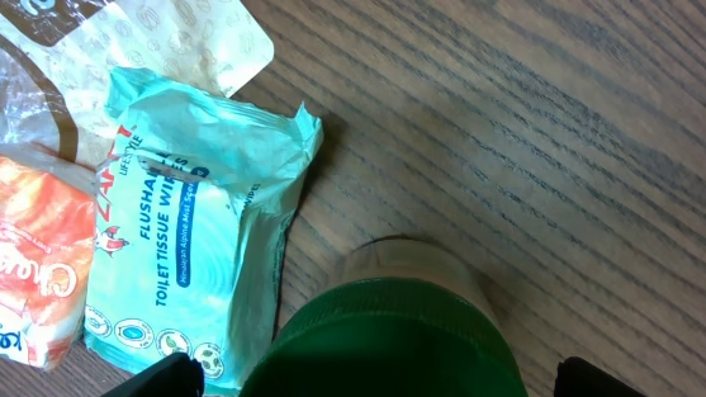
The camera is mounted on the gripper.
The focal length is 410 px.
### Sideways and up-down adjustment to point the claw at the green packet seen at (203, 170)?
5.8 centimeters left, 3.4 centimeters up

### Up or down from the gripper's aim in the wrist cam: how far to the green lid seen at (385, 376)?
1.0 centimeters up

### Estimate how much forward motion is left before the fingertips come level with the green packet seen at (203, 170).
5.2 centimeters

